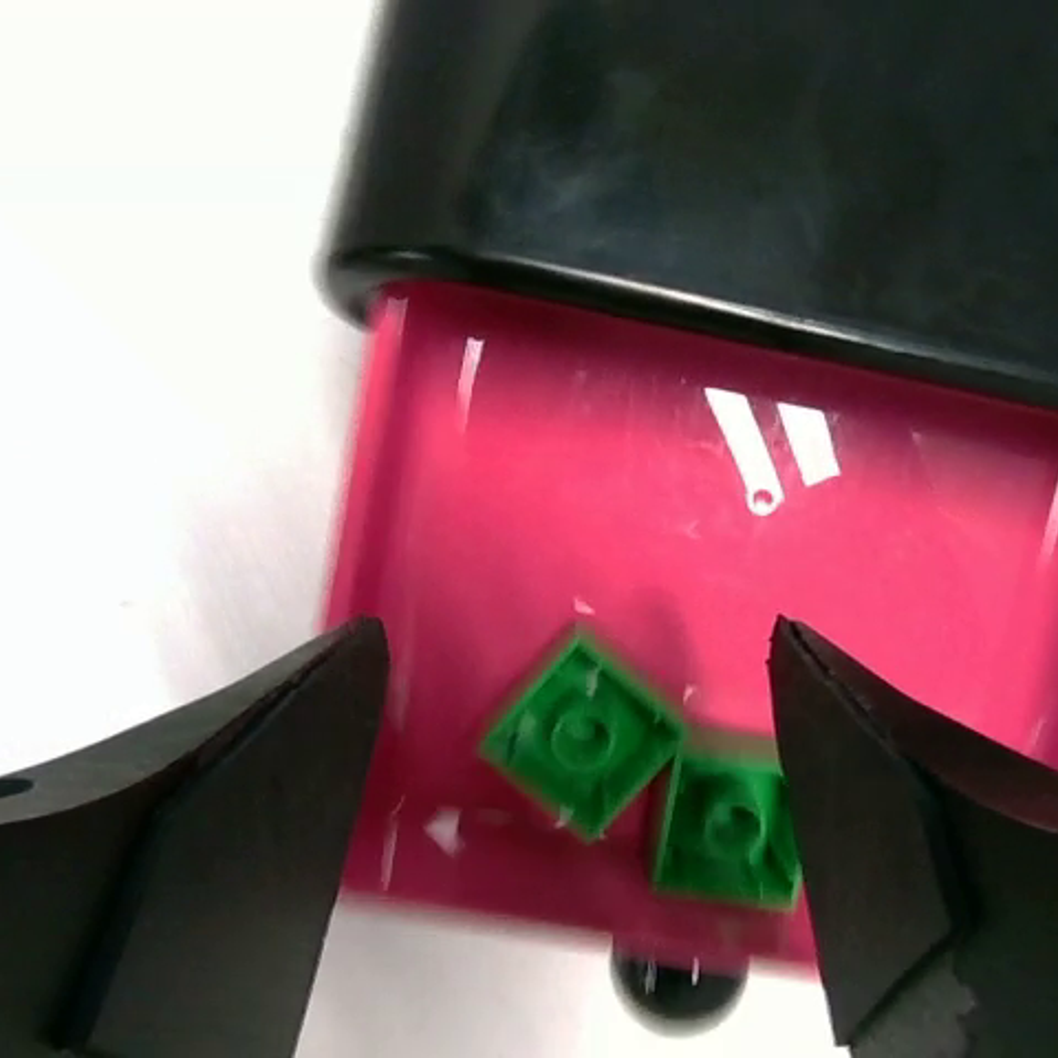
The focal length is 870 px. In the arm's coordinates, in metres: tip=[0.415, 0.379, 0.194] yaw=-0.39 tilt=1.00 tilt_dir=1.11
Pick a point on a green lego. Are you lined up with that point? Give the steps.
Green lego: at (585, 737)
Where the gripper would land if lowered straight down: (564, 638)
Error right in the image ≈ 0.004 m
Error up in the image ≈ -0.021 m
Image right, in the arm's axes = (cos(yaw), sin(yaw)) = (cos(-0.39), sin(-0.39)) = (0.925, -0.380)
Image up, in the arm's axes = (-sin(yaw), cos(yaw)) = (0.380, 0.925)
Move = error right × image right + error up × image up = 0.004 × (0.925, -0.380) + (-0.021) × (0.380, 0.925) = (-0.004, -0.021) m
Target = tip + move = (0.415, 0.379) + (-0.004, -0.021) = (0.411, 0.358) m
Length of the move = √((-0.004)² + (-0.021)²) = 0.021 m
Lined up (within 0.02 m)? 0.021 ≥ 0.02, so no
